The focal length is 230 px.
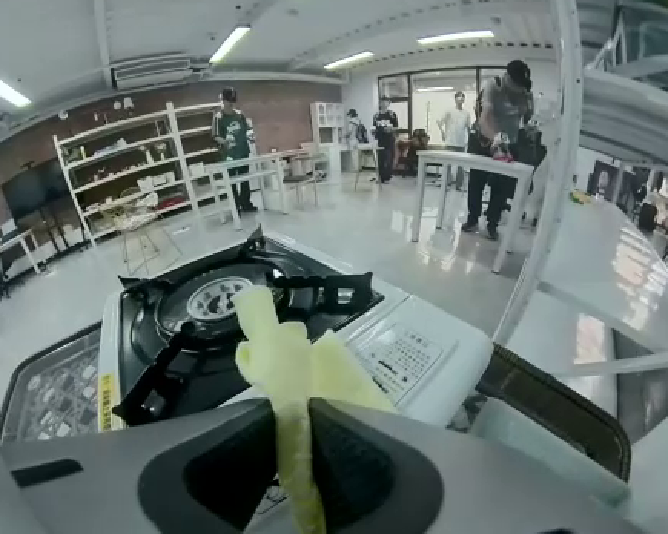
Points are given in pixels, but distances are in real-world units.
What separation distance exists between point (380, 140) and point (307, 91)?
2423mm

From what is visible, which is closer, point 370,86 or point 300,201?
point 300,201

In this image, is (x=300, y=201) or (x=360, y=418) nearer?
(x=360, y=418)

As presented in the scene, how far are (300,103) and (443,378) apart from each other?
6.05 meters

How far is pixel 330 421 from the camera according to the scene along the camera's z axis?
7.8 centimetres

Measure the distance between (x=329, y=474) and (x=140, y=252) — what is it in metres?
3.21

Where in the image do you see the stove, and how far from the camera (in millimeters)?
(221, 303), 210 millimeters

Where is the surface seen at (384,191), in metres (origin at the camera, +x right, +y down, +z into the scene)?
(0.869, -1.288, 3.881)

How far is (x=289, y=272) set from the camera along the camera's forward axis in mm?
235

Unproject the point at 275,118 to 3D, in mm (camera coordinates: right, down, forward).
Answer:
(-1179, -3269, 4534)

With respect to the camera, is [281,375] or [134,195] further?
[134,195]

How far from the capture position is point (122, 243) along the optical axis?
8.701 feet

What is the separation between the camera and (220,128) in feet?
7.90

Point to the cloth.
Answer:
[283,358]

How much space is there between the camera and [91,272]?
74.77 inches

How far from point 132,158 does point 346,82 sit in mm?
5021

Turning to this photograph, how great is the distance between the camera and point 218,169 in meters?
2.33

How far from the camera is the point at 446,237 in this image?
7.137 ft

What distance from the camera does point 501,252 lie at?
1.55 metres
